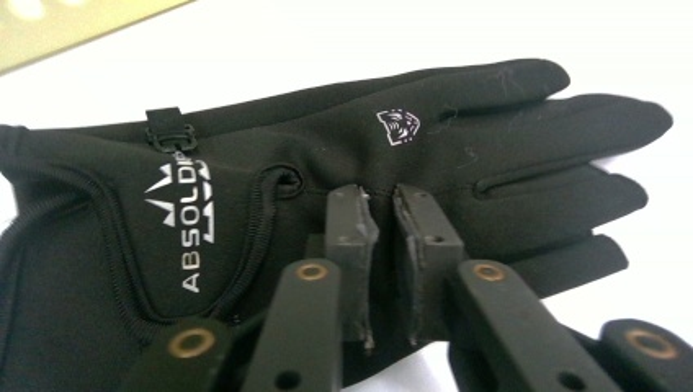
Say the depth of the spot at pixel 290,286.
About 0.066 metres.
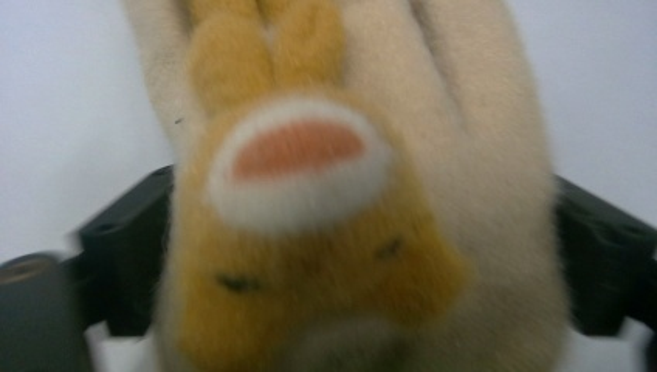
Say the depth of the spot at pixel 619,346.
About 0.085 metres.
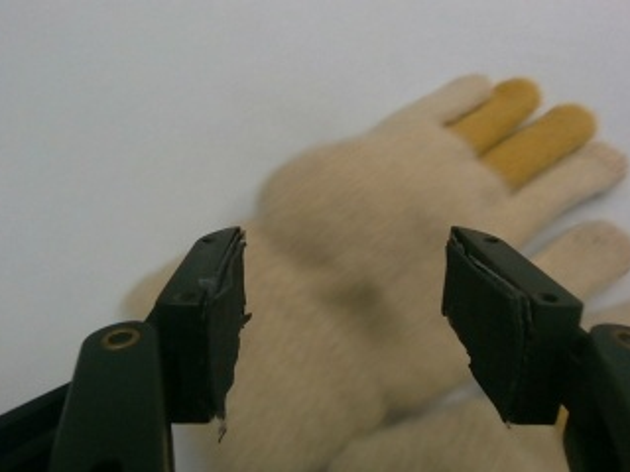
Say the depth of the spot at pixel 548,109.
About 0.204 metres.
